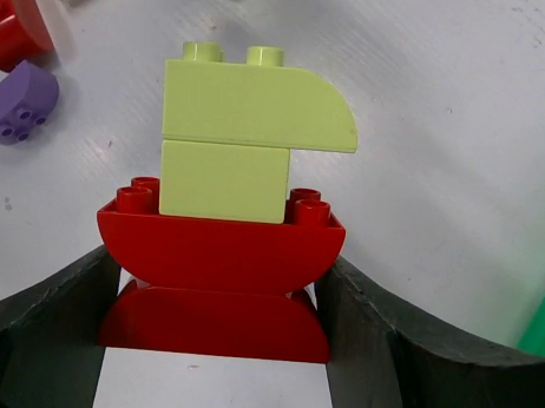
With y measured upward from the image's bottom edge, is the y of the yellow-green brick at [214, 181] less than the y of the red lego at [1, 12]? yes
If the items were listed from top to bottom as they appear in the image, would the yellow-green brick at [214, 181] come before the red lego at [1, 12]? no
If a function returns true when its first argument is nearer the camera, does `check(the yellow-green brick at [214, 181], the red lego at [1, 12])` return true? yes
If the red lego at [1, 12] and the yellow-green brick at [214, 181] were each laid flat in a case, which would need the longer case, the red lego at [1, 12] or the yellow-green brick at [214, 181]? the red lego
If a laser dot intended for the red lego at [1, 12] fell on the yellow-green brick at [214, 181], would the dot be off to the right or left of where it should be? right
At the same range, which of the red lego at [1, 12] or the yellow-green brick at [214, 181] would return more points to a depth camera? the red lego
